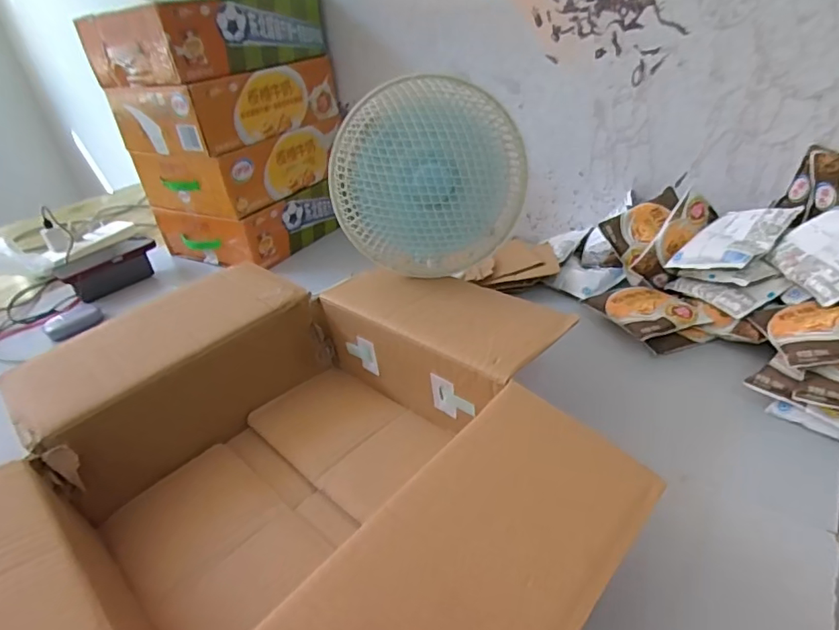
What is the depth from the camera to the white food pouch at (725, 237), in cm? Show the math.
Edge pixels: (665, 266), (803, 207)
True span across the view ≈ 18.4 cm
Apparent span = √((803 − 665)² + (266 − 207)²) = 150 px
Focal length ≈ 510 px
Depth = focal length × true span / apparent span = 510 × 18.4 / 150 = 62.6 cm
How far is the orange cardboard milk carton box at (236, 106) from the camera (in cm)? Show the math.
Edge pixels: (118, 128), (337, 96)
True span across the view ≈ 41.5 cm
Apparent span = √((337 − 118)² + (128 − 96)²) = 221 px
Depth = focal length × true span / apparent span = 510 × 41.5 / 221 = 95.8 cm
